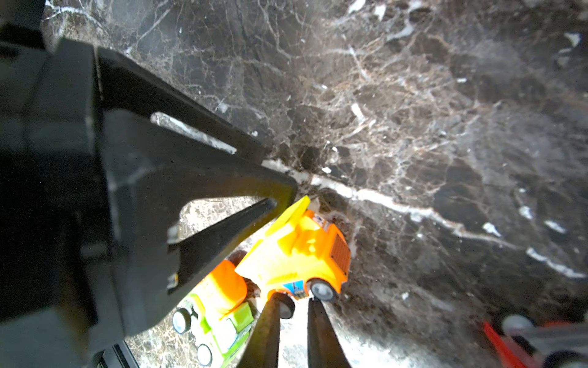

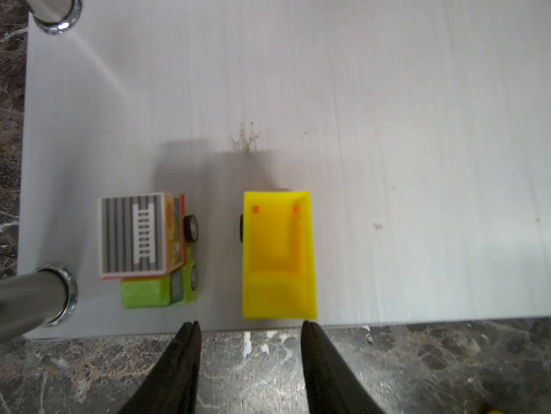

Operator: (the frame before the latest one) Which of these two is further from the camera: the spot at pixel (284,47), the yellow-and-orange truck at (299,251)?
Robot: the spot at pixel (284,47)
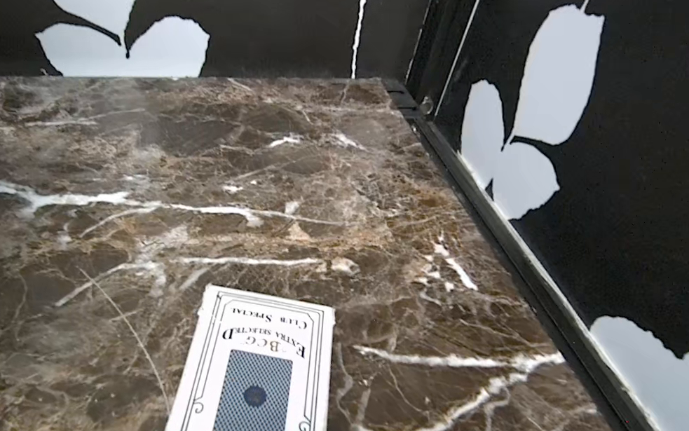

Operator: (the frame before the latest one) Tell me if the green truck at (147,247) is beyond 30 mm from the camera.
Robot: yes
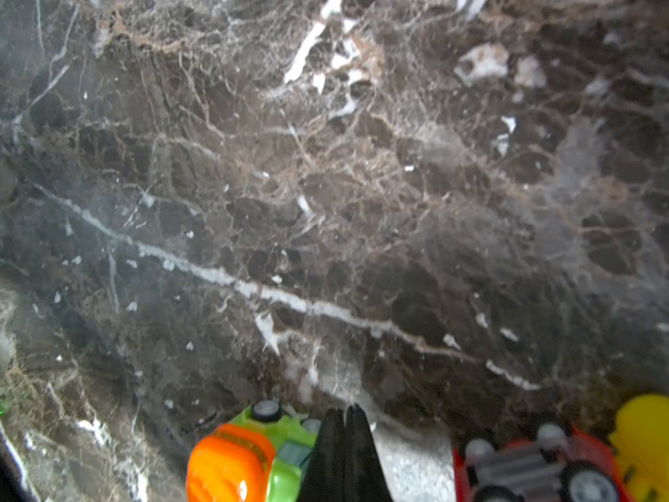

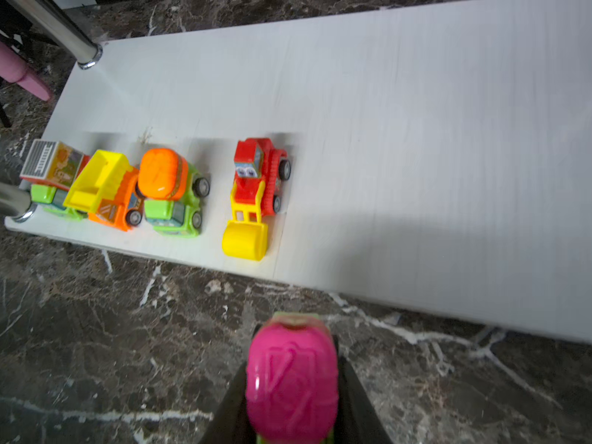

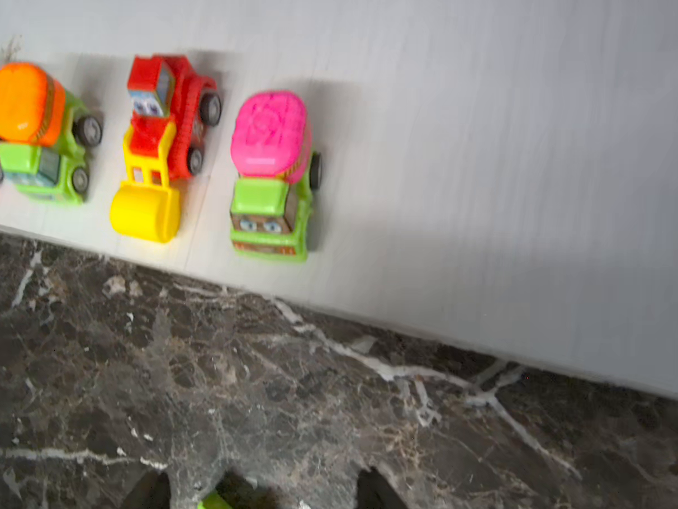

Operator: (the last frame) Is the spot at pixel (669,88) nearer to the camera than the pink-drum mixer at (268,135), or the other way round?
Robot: the pink-drum mixer at (268,135)
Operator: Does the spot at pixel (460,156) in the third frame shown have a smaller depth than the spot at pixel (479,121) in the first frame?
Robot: no
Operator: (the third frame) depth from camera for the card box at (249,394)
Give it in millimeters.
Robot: 190 mm
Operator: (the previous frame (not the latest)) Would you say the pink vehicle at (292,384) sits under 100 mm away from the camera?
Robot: yes
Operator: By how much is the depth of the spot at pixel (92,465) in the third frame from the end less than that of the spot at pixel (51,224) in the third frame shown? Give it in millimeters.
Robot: 87 mm
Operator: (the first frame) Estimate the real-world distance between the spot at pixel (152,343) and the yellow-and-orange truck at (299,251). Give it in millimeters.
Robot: 181 mm
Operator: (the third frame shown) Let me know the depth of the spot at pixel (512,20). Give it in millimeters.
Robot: 439 mm
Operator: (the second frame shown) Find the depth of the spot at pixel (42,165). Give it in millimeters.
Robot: 117 mm
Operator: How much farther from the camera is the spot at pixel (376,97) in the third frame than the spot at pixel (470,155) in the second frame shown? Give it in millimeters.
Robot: 329 mm
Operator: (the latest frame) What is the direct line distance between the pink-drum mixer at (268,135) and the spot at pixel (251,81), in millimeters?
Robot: 59 mm
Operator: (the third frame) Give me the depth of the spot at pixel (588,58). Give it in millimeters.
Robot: 370 mm
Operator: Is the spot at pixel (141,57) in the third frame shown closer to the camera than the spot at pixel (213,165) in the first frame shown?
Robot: no
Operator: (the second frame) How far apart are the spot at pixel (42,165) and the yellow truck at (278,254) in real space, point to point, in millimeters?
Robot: 141 mm
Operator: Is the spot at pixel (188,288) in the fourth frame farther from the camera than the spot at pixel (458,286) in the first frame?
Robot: yes
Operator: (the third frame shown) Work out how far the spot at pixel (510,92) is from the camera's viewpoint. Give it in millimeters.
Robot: 441 mm
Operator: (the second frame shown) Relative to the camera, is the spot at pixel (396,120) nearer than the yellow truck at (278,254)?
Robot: no
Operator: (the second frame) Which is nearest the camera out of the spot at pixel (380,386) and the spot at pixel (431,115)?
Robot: the spot at pixel (431,115)
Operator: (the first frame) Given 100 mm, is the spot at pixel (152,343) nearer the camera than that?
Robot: no
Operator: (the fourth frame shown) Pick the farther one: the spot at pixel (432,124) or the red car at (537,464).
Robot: the spot at pixel (432,124)
